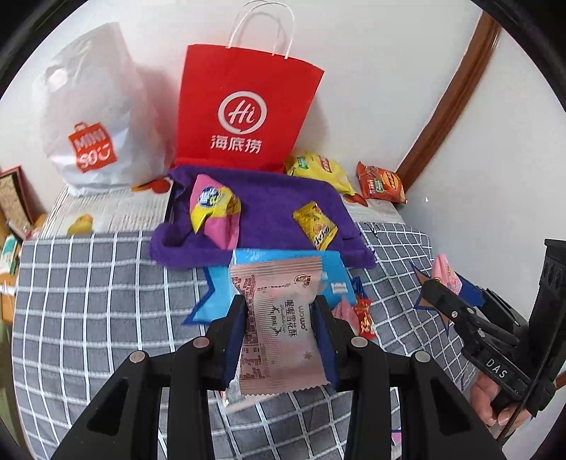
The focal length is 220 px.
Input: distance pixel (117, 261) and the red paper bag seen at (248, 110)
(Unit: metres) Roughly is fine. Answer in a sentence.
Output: The direct distance between pixel (117, 261) and the red paper bag seen at (248, 110) works out to 0.32m.
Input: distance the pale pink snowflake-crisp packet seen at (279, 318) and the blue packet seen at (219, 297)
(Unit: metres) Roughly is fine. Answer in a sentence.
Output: The direct distance between the pale pink snowflake-crisp packet seen at (279, 318) and the blue packet seen at (219, 297) works out to 0.19m.
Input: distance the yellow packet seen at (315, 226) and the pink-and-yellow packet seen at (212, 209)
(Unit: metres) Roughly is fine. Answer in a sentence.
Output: The direct distance between the yellow packet seen at (315, 226) and the pink-and-yellow packet seen at (212, 209) works out to 0.17m.
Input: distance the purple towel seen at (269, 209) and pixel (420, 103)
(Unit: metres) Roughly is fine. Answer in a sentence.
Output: The direct distance between the purple towel seen at (269, 209) and pixel (420, 103) works out to 0.56m.
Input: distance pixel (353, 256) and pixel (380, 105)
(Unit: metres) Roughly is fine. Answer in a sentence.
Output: The direct distance between pixel (353, 256) and pixel (380, 105) works out to 0.43m.
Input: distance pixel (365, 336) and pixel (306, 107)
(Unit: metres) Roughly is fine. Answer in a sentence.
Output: The direct distance between pixel (365, 336) and pixel (306, 107) works out to 0.39m.
